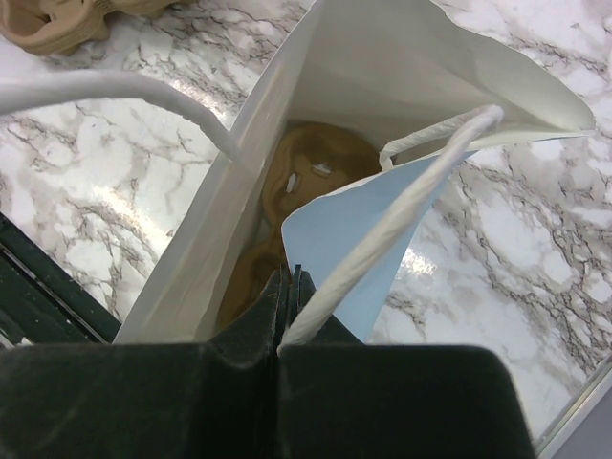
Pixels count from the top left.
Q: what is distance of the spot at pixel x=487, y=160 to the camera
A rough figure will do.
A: It's 0.38 m away.
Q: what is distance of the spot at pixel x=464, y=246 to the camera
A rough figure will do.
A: It's 0.37 m away.
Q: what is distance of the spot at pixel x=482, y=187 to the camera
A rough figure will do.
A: It's 0.38 m away.
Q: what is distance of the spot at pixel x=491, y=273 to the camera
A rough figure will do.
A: It's 0.37 m away.
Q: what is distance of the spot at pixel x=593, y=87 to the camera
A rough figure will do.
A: It's 0.37 m away.
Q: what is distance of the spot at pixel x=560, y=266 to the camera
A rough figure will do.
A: It's 0.36 m away.
